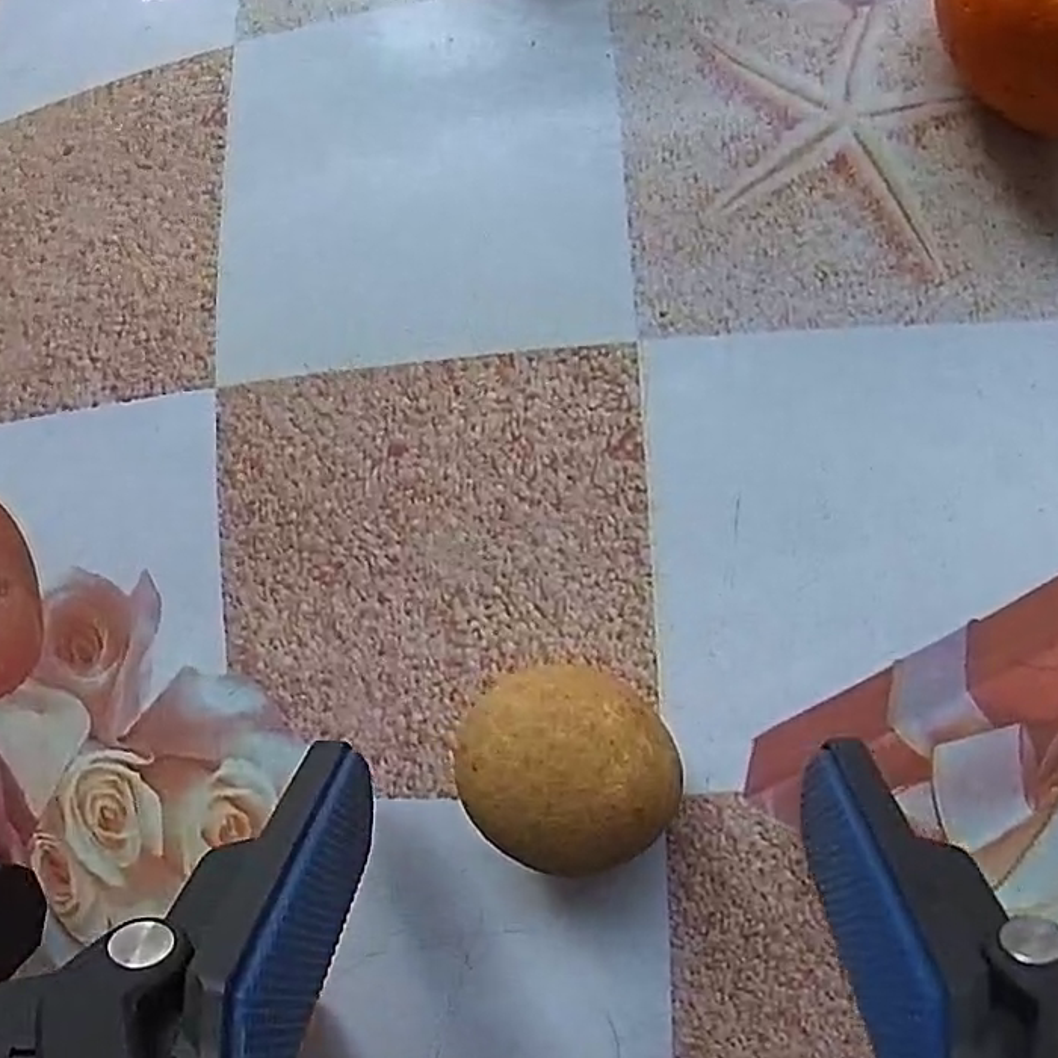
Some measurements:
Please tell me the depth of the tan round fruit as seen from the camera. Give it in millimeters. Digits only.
106
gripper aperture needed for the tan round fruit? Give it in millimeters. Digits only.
26
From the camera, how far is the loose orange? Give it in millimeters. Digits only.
96
